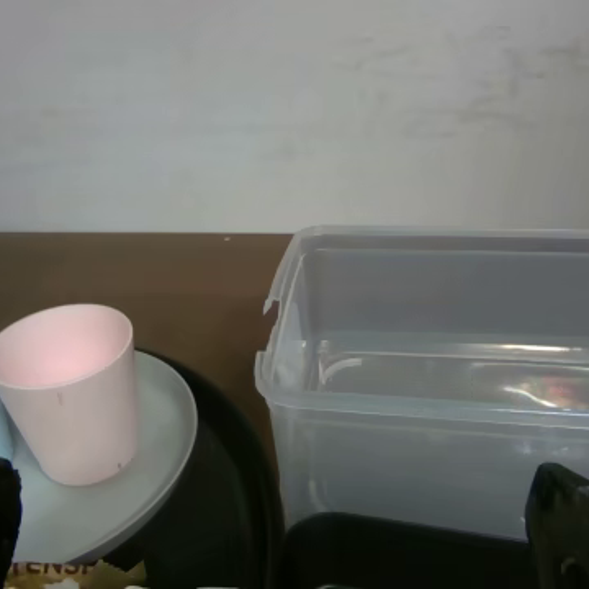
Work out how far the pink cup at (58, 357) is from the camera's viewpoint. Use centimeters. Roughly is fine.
29 centimetres

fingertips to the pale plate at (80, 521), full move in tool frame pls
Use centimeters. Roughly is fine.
left: 10 centimetres, down: 16 centimetres, forward: 14 centimetres

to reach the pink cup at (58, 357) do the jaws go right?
no

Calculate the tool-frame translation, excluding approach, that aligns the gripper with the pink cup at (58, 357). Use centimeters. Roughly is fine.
left: 12 centimetres, down: 8 centimetres

